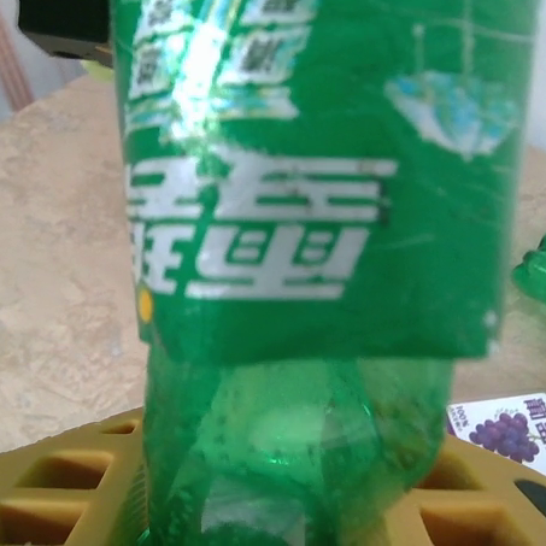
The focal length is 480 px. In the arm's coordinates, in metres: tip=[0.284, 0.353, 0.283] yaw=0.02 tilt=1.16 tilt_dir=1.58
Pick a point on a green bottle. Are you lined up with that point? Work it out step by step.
Green bottle: at (322, 118)
Spot straight below the gripper: (248, 425)
Gap right in the picture ≈ 0.006 m
Gap up in the picture ≈ 0.009 m
Picture right, in the arm's axes = (cos(yaw), sin(yaw)) = (cos(0.02), sin(0.02)) = (1.000, 0.020)
Picture up, in the arm's axes = (-sin(yaw), cos(yaw)) = (-0.020, 1.000)
Move = gap right × picture right + gap up × picture up = 0.006 × (1.000, 0.020) + 0.009 × (-0.020, 1.000) = (0.006, 0.009) m
Goal = tip + move = (0.284, 0.353) + (0.006, 0.009) = (0.290, 0.362) m
Distance to move = √(0.006² + 0.009²) = 0.011 m
Lined up (within 0.02 m)? 0.011 < 0.02, so yes
